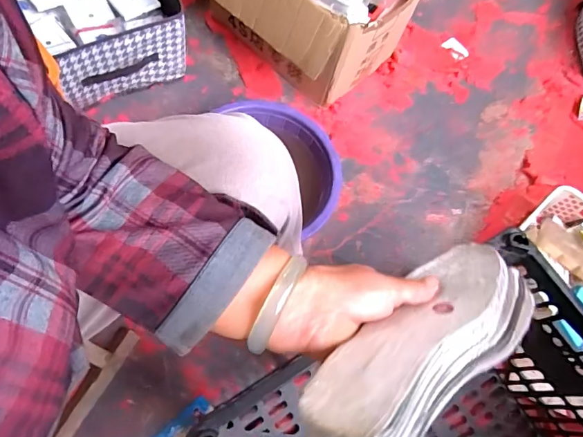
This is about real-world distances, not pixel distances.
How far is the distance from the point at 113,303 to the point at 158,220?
0.230 ft

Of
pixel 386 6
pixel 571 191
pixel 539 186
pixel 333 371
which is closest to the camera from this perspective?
pixel 333 371

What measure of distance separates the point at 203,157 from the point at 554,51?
1166mm

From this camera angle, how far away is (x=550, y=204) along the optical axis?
0.92 meters

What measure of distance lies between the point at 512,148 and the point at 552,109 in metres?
0.17

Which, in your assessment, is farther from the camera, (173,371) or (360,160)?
(360,160)

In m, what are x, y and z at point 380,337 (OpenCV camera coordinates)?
(0.060, 0.079, 0.322)

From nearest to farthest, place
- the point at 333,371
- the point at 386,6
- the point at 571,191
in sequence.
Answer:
1. the point at 333,371
2. the point at 386,6
3. the point at 571,191

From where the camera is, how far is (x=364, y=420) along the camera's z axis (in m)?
0.27

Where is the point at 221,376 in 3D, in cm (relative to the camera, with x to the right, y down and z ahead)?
(-11.6, 25.0, 75.5)

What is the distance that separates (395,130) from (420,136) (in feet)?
0.19

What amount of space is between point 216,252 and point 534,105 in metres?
1.03

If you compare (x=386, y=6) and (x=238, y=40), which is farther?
(x=238, y=40)

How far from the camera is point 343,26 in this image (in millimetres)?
731

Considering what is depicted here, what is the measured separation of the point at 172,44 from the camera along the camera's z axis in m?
0.86

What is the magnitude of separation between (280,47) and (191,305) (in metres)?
0.65

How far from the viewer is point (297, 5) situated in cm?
76.3

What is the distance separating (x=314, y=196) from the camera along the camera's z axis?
0.88m

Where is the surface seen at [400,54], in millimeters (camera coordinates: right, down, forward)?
(259, -400, 1046)

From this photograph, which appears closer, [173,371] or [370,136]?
[173,371]

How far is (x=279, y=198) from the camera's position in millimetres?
388

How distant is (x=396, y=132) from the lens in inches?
39.00

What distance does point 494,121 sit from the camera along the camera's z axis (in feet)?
3.43
